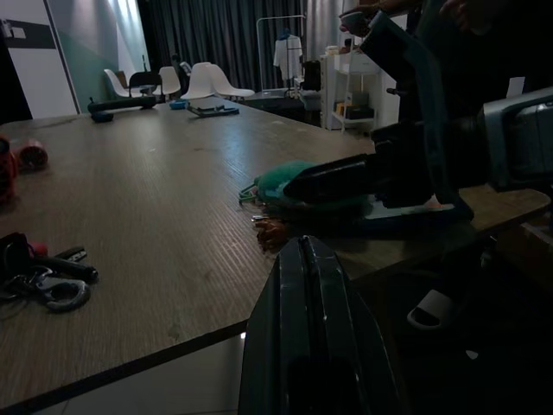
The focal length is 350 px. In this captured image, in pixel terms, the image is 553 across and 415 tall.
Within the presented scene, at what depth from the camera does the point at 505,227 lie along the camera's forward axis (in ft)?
0.98

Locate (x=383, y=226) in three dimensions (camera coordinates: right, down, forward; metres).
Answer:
(0.091, 0.016, 0.287)

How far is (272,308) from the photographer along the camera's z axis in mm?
76

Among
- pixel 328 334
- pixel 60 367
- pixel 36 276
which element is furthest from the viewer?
pixel 36 276

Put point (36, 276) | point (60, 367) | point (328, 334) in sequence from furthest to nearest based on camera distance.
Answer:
point (36, 276) → point (60, 367) → point (328, 334)

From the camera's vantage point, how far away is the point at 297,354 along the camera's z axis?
65mm

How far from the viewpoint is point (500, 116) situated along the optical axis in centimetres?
20.0

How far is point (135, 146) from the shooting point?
679mm

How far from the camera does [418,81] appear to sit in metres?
0.22

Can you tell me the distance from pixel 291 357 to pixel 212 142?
0.62 meters

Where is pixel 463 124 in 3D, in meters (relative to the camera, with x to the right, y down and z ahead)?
(0.123, -0.054, 0.220)

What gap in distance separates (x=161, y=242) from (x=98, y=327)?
10.5cm

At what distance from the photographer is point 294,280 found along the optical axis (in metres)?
0.08

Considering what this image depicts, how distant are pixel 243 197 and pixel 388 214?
0.539ft

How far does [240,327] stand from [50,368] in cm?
10.9

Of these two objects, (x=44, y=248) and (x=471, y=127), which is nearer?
(x=471, y=127)

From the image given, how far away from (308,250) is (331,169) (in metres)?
0.18

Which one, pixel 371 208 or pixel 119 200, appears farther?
pixel 119 200

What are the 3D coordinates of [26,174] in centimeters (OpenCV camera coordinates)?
(-39.6, -5.3, 54.3)

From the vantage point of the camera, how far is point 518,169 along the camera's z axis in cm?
19.8

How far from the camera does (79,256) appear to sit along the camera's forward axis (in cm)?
29.6

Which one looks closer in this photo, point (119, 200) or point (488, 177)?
point (488, 177)

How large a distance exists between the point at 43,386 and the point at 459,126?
0.29m
